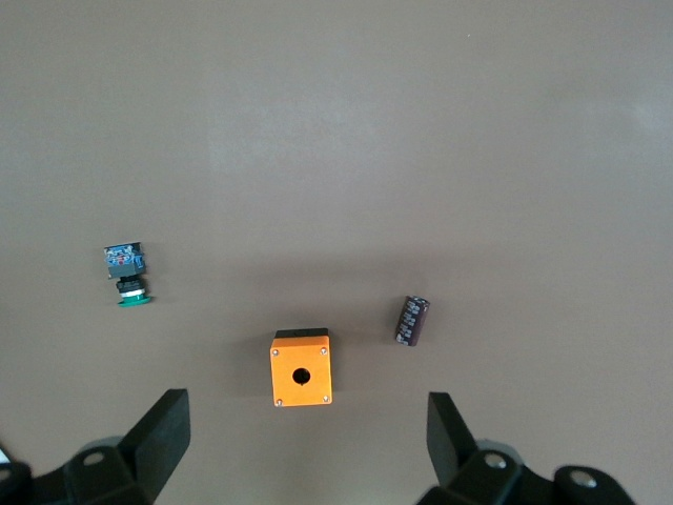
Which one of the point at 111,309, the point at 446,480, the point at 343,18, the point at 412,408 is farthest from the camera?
the point at 412,408

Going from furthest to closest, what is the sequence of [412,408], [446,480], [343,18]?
[412,408] > [343,18] > [446,480]

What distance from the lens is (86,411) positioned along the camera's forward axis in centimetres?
56.1

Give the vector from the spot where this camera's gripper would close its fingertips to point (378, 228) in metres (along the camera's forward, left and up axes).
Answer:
(0.372, -0.062, 0.093)

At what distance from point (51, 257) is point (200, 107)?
0.906 feet

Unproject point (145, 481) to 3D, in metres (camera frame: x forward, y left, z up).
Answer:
(0.116, 0.056, -0.065)

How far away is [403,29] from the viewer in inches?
19.59

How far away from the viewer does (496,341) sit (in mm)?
567

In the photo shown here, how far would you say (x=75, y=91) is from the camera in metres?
0.494

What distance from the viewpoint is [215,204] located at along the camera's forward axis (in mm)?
523

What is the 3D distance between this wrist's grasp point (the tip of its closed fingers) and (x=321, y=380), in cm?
35.2

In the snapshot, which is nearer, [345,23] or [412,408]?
[345,23]

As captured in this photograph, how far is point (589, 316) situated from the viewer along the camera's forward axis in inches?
22.32

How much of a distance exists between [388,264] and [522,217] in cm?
18.9

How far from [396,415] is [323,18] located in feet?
1.752

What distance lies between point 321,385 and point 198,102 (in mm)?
382

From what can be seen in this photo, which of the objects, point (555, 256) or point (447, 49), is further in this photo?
point (555, 256)

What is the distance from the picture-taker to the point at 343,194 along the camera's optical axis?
527mm

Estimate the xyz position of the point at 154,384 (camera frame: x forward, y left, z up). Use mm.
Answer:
(558, 256, -180)

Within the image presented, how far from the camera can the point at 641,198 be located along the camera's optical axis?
0.543 metres

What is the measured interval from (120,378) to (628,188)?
0.735 meters

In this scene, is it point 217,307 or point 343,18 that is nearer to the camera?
point 343,18

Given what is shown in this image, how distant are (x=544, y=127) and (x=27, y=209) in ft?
2.203

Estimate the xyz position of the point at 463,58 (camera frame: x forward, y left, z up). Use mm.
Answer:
(505, -155, 245)

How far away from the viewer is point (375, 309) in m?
0.553

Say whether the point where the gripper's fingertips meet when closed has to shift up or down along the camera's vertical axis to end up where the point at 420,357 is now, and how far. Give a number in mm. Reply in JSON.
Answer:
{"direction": "down", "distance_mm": 84}

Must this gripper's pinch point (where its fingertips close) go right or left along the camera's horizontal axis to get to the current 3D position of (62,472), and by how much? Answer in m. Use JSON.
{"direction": "left", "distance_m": 0.059}
